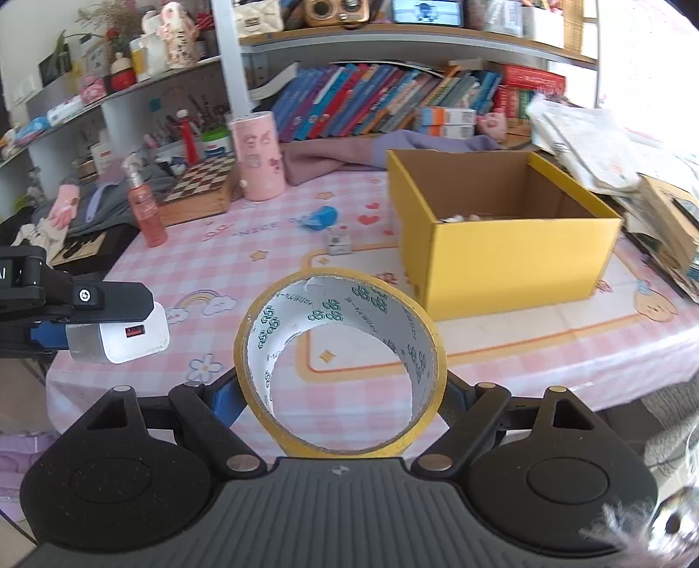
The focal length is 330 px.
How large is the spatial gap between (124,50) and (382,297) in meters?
0.97

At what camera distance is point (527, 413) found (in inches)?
2.96

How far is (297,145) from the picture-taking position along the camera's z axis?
0.68 m

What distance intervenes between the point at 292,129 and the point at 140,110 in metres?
0.56

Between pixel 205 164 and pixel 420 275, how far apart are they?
62.5 centimetres

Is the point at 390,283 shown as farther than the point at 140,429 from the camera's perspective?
Yes

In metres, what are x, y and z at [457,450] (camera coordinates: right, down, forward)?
(0.025, 0.033, 0.059)

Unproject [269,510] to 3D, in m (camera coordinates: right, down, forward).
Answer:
(-0.011, 0.036, 0.044)

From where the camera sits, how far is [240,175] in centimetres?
58.2

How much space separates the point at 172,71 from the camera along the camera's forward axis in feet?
1.87

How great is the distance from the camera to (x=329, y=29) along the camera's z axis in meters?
0.54

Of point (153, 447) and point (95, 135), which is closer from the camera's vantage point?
point (153, 447)

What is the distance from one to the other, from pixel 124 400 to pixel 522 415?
0.362ft

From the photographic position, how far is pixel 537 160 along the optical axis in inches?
15.86

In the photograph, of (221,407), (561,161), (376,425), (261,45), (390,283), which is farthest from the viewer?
(261,45)

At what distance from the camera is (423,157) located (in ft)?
1.40

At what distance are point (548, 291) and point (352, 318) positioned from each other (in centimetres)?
28.4

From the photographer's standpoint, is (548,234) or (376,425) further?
(376,425)

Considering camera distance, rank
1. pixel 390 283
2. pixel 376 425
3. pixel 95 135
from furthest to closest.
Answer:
pixel 95 135 > pixel 390 283 > pixel 376 425

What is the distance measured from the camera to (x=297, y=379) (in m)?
0.30

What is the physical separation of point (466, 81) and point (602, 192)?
1.474 feet

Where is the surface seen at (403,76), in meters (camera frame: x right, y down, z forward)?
(0.161, -0.528, 0.666)

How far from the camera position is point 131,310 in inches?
4.86
